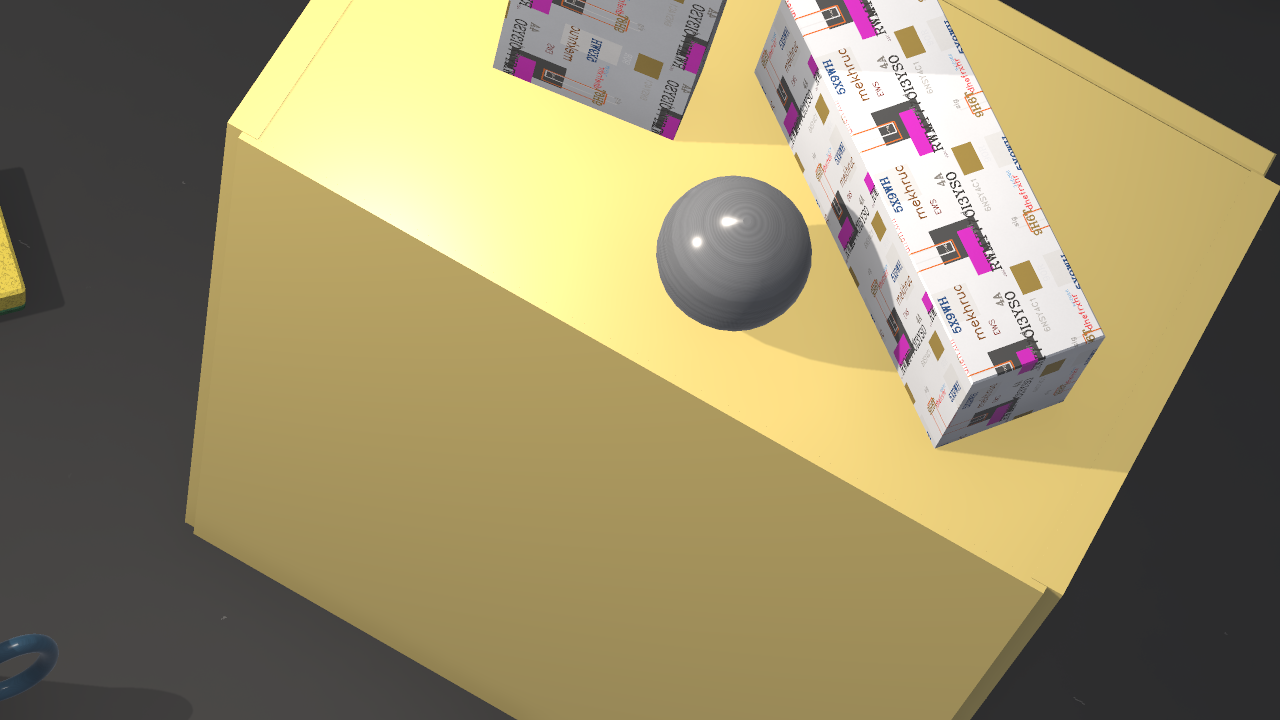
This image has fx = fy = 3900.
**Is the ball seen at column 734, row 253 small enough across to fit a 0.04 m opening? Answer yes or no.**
no

